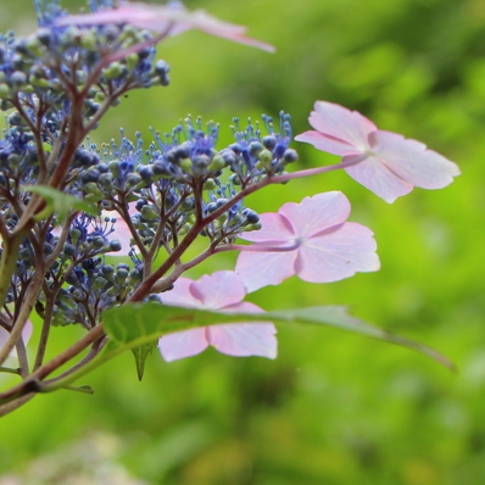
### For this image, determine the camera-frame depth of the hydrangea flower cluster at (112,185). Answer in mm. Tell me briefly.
About 195 mm.

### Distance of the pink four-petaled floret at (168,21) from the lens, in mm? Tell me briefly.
Roughly 174 mm from the viewpoint.

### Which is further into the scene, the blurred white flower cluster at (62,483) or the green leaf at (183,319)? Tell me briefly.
The blurred white flower cluster, I'd say.

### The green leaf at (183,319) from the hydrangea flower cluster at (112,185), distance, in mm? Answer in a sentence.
It comes to 37 mm.

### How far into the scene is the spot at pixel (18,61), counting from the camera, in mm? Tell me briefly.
181 mm or so.

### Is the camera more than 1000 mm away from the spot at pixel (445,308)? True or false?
False

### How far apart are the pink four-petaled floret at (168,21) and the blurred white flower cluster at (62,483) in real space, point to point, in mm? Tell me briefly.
approx 462 mm

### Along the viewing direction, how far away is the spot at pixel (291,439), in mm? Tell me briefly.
About 685 mm from the camera.

